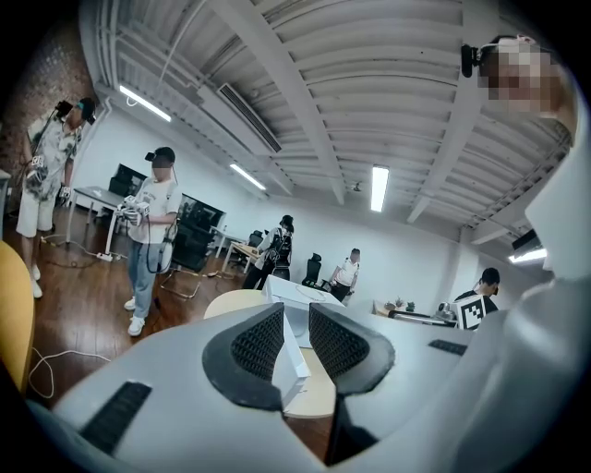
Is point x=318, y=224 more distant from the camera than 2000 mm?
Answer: Yes
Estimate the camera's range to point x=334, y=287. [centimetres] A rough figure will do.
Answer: Approximately 259 cm
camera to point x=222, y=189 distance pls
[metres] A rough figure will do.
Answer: Approximately 3.95 m
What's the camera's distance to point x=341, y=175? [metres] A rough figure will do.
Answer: Approximately 2.75 m
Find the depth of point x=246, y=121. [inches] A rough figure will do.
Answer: Approximately 68 in
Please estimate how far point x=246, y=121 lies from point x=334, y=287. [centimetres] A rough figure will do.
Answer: Approximately 330 cm
